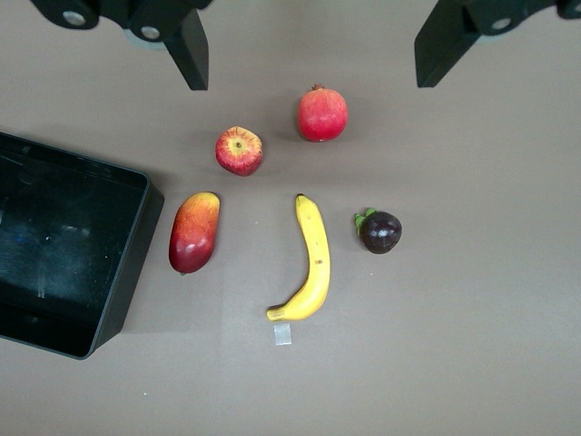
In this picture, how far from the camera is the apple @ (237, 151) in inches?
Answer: About 19.6 inches.
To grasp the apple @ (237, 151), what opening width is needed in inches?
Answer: My estimate is 2.7 inches.
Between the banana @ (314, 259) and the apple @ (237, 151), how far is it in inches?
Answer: 7.4 inches
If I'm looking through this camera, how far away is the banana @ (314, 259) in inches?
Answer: Estimated at 19.7 inches.
